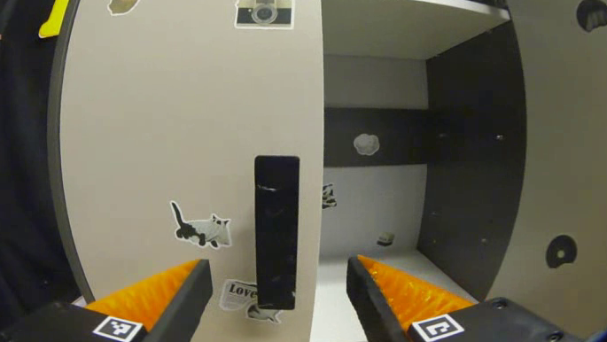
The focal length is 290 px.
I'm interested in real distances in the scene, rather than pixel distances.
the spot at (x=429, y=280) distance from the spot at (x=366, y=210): 8.3 inches
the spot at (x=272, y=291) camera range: 8.4 inches
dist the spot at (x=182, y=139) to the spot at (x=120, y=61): 4.2 inches
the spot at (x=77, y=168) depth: 8.4 inches
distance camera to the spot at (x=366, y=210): 22.6 inches
